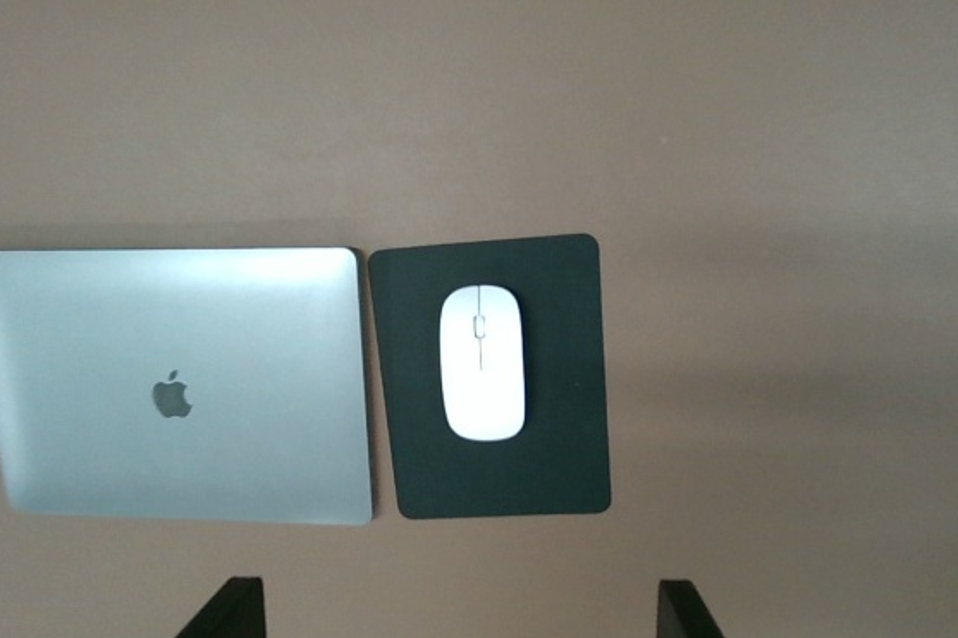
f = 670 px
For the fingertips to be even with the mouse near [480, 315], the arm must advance 12 in.
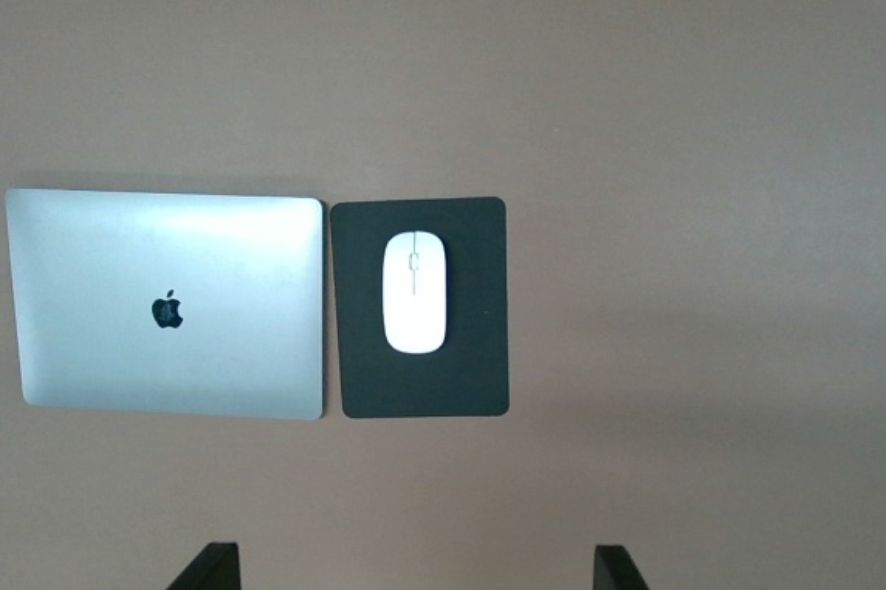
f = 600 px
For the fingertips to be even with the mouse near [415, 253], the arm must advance 16 in.
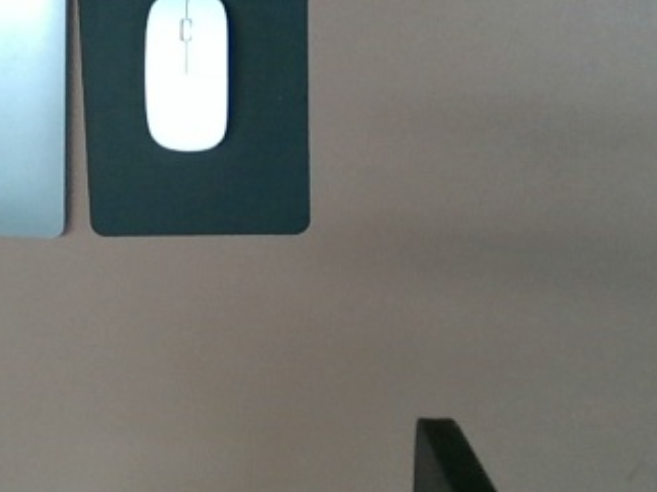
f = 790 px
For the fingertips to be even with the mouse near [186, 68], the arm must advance 16 in.
